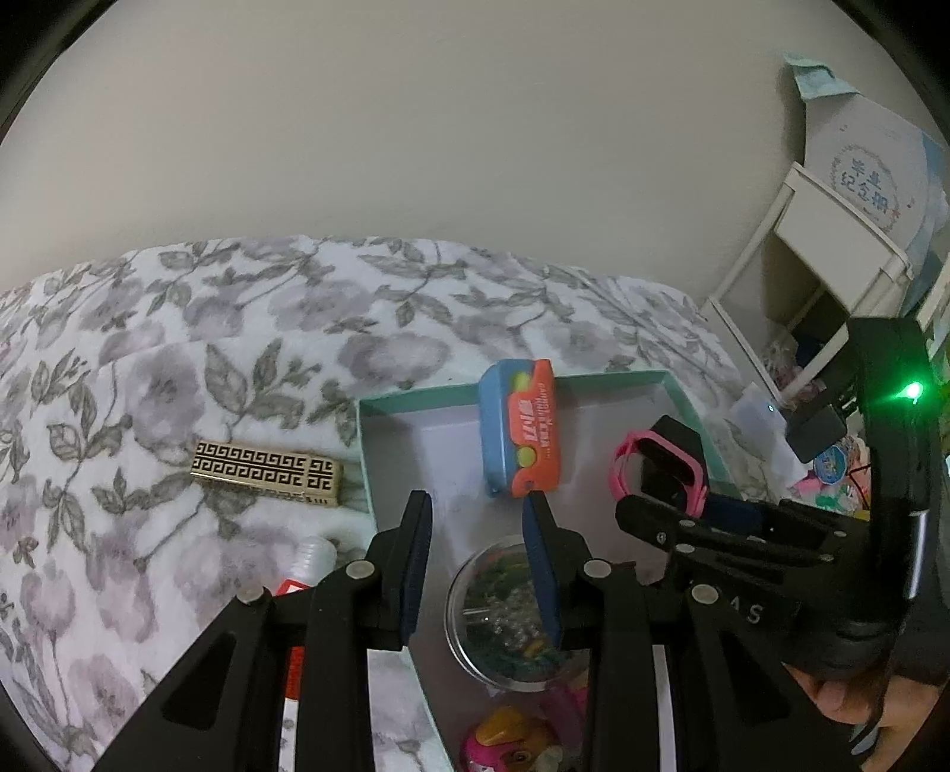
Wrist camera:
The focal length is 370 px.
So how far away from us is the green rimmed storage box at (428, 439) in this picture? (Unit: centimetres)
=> 19.7
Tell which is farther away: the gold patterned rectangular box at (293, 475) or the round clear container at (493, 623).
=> gold patterned rectangular box
